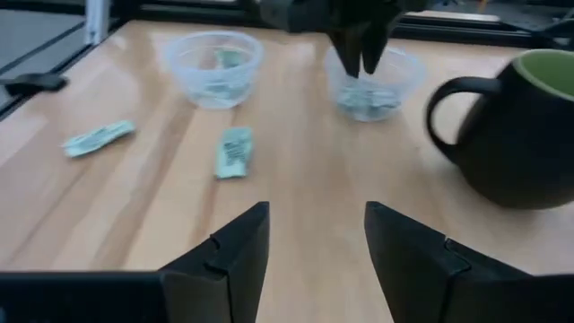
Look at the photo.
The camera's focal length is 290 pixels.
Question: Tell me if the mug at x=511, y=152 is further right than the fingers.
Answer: yes

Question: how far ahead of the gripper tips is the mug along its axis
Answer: 0.097 m

